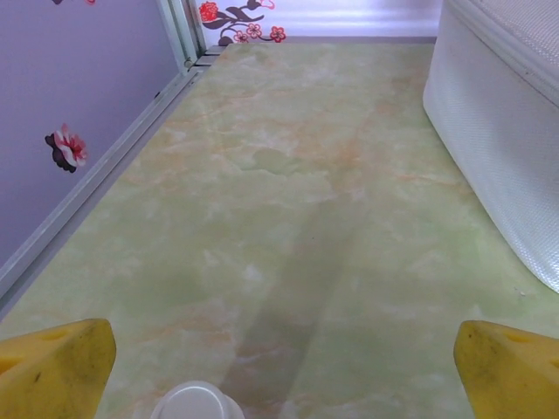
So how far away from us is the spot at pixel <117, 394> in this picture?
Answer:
0.158 m
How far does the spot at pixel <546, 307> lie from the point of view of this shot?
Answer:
0.164 m
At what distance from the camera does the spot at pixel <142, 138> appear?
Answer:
0.321 m
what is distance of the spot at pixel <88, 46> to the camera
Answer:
0.331 m
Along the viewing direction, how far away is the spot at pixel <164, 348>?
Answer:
0.170 m
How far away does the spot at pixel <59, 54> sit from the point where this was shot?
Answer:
0.304 m
